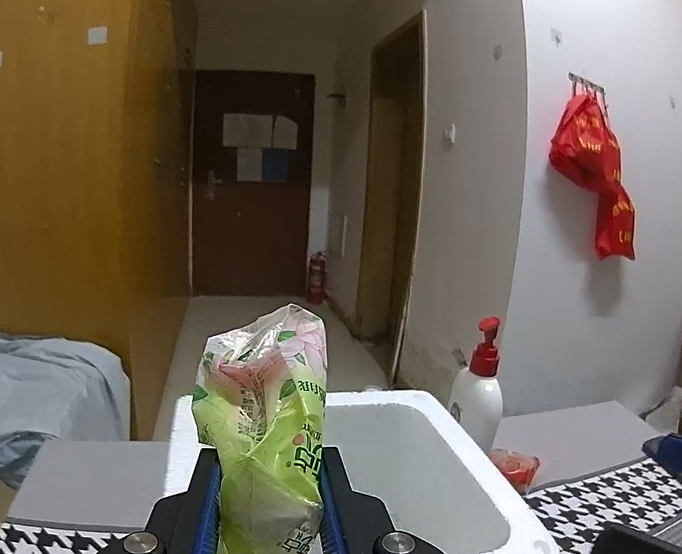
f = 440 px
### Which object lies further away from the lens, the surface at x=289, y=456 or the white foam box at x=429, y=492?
white foam box at x=429, y=492

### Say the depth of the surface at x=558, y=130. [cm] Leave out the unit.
131.9

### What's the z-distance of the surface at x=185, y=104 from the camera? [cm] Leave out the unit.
292.2

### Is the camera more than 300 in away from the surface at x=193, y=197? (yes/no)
No

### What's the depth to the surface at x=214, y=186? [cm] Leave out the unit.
365.3

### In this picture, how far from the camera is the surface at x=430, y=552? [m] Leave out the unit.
0.071

